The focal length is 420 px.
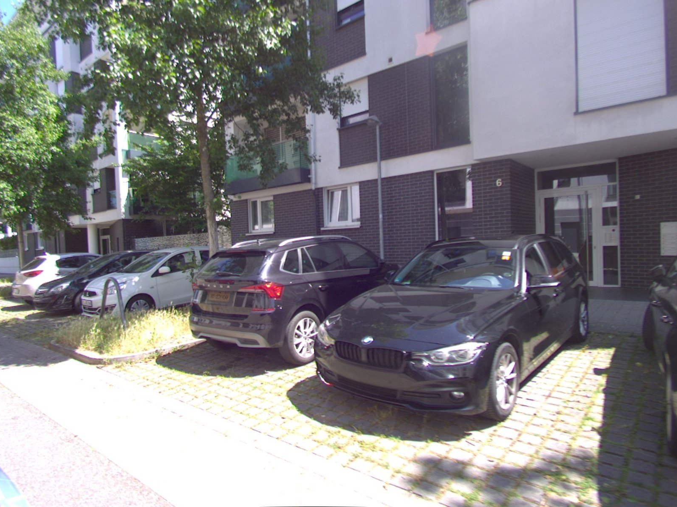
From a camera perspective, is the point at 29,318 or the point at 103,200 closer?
the point at 29,318

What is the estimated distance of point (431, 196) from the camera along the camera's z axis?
35.4ft

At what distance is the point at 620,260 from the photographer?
10.0 meters

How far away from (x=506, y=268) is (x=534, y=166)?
582 centimetres

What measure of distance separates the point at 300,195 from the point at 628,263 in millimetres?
8828

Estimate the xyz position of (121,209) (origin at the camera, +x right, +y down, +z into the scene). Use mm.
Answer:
(-11254, -2215, 21273)

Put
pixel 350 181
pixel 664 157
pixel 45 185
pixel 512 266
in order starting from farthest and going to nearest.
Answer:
1. pixel 45 185
2. pixel 350 181
3. pixel 664 157
4. pixel 512 266

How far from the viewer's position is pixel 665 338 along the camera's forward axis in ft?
15.9

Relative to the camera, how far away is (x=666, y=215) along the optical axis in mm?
9476

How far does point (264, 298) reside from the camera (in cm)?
475

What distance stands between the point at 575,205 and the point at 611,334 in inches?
398

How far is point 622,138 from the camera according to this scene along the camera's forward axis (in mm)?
8084

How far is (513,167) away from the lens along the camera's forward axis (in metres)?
9.75

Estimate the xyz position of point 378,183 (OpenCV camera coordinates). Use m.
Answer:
(1.09, -1.87, 11.69)

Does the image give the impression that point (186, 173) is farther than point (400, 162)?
Yes

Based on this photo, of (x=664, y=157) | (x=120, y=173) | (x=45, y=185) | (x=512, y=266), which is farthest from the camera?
(x=120, y=173)

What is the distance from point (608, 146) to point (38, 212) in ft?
55.5

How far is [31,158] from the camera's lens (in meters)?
14.1

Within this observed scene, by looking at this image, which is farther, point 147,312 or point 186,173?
point 186,173

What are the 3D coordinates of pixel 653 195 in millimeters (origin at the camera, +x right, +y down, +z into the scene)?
(6889, -1242, 9655)

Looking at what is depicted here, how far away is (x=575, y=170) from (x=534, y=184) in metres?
2.74

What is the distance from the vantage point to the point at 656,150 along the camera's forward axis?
31.1 ft

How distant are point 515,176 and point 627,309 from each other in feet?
12.5
